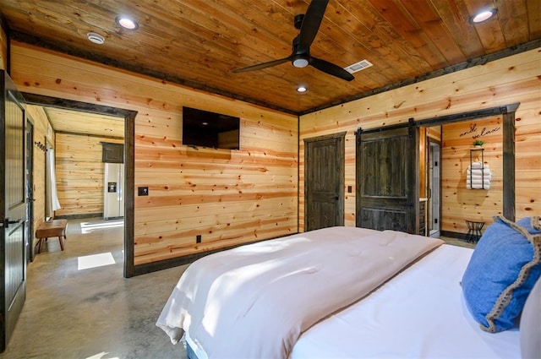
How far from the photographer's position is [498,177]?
4785mm

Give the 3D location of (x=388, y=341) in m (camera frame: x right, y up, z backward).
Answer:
(0.40, -0.56, -0.86)

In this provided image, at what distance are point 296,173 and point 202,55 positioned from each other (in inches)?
118

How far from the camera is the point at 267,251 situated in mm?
1786

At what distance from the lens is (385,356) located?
0.79 m

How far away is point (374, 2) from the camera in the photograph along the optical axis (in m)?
2.07

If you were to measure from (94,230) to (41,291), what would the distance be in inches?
146

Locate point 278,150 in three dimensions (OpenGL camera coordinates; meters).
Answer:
(0.16, 0.57, -4.96)

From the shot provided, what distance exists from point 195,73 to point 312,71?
63.1 inches

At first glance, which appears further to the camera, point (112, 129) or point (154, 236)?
point (112, 129)

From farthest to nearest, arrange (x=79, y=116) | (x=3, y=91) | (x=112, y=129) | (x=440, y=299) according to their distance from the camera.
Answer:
(x=112, y=129), (x=79, y=116), (x=3, y=91), (x=440, y=299)

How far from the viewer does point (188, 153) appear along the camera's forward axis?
3738mm

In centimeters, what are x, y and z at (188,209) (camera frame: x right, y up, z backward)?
(-121, -44, -373)

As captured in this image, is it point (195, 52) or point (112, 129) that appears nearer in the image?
point (195, 52)

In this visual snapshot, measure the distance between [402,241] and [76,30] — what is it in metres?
3.61

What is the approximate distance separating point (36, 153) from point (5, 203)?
11.6 ft

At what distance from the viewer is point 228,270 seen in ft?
4.66

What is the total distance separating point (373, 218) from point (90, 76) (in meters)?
4.28

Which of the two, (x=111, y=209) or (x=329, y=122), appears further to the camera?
(x=111, y=209)

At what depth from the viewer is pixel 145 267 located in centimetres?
334

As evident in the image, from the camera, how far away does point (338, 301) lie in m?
1.08

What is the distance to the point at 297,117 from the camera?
5301 millimetres

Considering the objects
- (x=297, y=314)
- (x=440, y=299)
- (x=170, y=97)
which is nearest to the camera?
(x=297, y=314)
